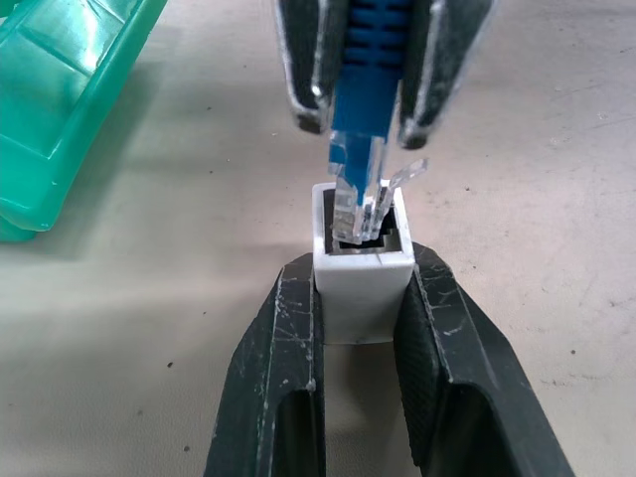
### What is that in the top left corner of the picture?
A green plastic bin.

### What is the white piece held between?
Two dark gripper jaws.

### How far is the point at [95, 304] from where the picture was taken in centimeters?
About 9.9 centimeters

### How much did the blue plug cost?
Can't tell from the photo.

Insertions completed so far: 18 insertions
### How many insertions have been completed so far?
So far, 18 insertions have been completed.

### For this image, determine the depth of the boxy white coupler at [362, 272]. (in centimeters)
About 7.2 centimeters

### Estimate the camera's range to the bin at [60, 110]. (in centimeters)
About 10.1 centimeters

